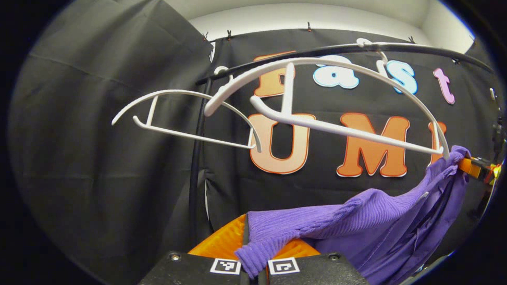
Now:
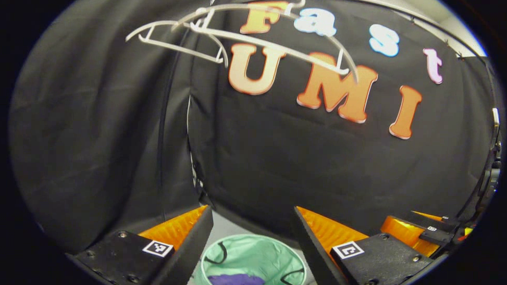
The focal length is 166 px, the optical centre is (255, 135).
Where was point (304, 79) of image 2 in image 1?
[341, 148]
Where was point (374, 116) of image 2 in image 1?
[413, 164]
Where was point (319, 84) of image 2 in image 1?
[358, 149]
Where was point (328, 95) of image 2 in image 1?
[368, 158]
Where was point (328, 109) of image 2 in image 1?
[370, 173]
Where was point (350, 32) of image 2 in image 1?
[370, 81]
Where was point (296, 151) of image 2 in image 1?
hidden
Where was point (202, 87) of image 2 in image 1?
[218, 169]
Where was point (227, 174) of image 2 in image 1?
hidden
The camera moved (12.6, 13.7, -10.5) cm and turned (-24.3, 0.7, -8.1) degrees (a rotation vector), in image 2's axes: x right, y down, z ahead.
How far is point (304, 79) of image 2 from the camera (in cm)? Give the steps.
Match in image 1: (341, 148)
Lens distortion: too large to triangulate
Estimated depth ≈ 72.2 cm
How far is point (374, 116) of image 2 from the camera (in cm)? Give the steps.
Match in image 1: (413, 164)
Lens distortion: too large to triangulate
Estimated depth ≈ 63.9 cm
